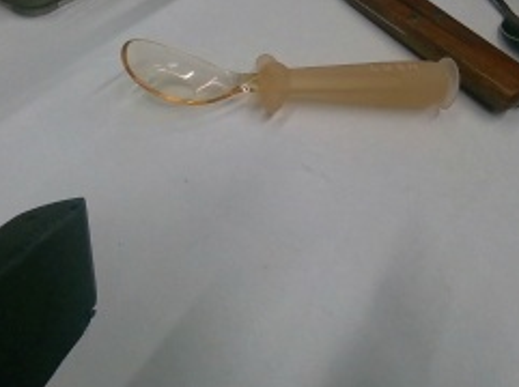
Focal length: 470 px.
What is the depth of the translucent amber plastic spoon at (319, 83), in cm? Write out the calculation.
True span: about 13.0 cm
Edges: (128, 71), (457, 92)
Span in pixels = sqrt((457 - 128)^2 + (92 - 71)^2) = 330 px
Depth = focal length * true span / span in pixels = 470 * 13.0 / 330 = 18.5 cm
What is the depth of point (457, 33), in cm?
21.2
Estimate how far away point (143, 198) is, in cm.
14.5
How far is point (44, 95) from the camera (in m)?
0.166
